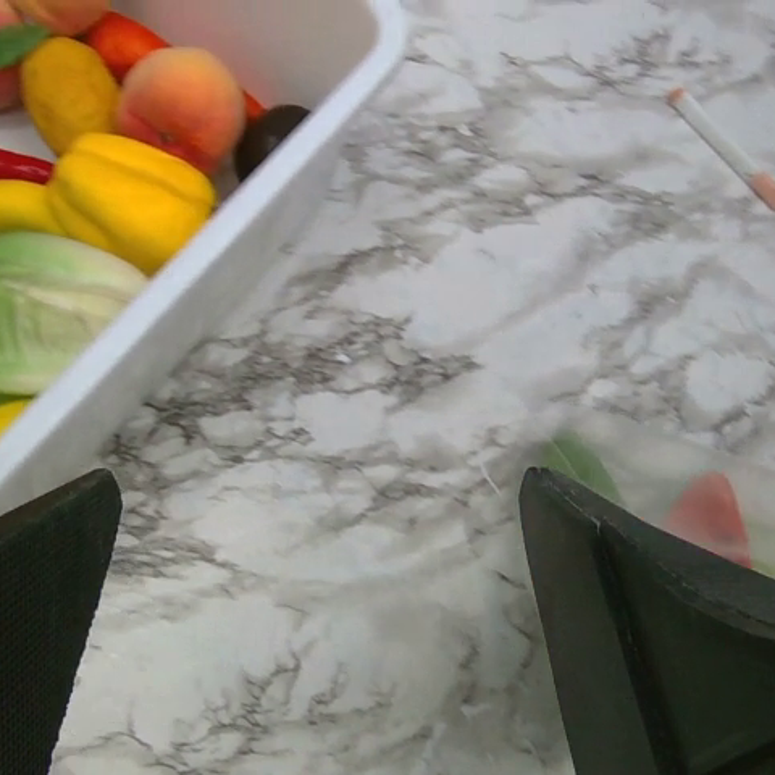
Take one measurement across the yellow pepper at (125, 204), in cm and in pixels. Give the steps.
True size ~ 6.6 cm
Edge pixels: (104, 249), (153, 148)
Size in pixels = sqrt((153 - 104)**2 + (249 - 148)**2) = 112 px
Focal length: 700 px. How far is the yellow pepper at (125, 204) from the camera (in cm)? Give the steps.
Distance = focal length * true size / size in pixels = 700 * 6.6 / 112 = 41.2 cm
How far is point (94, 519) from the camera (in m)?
0.133
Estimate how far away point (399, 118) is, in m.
0.515
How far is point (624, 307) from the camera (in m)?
0.488
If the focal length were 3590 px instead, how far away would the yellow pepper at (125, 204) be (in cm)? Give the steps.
Distance = focal length * true size / size in pixels = 3590 * 6.6 / 112 = 211.6 cm
